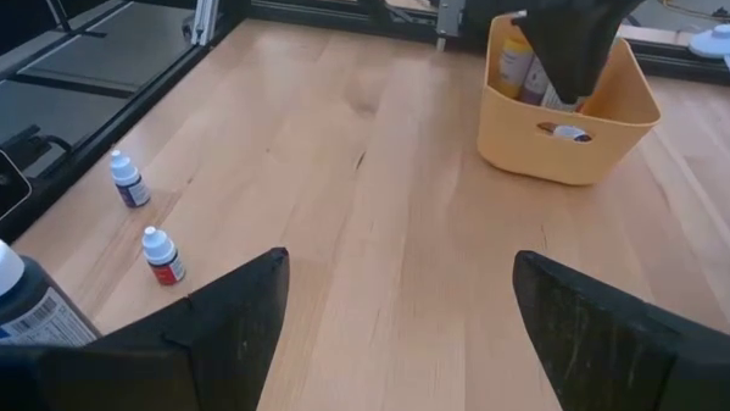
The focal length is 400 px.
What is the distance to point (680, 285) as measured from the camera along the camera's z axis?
293mm

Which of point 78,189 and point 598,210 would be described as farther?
point 598,210

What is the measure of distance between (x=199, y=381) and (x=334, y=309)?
0.668 feet

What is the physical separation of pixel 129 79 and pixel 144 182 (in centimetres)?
192.4

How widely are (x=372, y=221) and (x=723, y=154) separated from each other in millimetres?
398

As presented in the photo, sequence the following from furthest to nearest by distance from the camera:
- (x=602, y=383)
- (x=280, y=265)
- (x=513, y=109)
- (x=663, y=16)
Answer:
(x=663, y=16)
(x=513, y=109)
(x=280, y=265)
(x=602, y=383)

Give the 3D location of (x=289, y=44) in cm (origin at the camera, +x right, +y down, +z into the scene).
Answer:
(-10.2, -21.7, 53.7)

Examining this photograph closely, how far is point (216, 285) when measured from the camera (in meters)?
0.081

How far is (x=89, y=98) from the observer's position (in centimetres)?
177.0

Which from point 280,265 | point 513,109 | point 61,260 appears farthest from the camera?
point 513,109

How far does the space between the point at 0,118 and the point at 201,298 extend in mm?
2165

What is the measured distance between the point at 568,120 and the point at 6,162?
414mm

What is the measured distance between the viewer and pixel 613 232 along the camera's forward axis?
328 millimetres

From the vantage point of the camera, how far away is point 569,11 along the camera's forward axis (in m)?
0.277

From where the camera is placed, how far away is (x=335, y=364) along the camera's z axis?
0.235 meters

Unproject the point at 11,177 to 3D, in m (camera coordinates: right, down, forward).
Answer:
(-0.252, -0.020, 0.281)

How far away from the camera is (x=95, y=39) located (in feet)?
7.220

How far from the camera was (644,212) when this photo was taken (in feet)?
1.138

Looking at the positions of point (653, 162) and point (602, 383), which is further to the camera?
point (653, 162)

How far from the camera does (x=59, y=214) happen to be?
0.302 m

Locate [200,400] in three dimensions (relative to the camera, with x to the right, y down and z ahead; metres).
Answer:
(-0.026, 0.031, 0.063)

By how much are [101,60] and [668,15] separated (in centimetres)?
396.9

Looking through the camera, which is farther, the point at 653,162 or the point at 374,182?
the point at 653,162
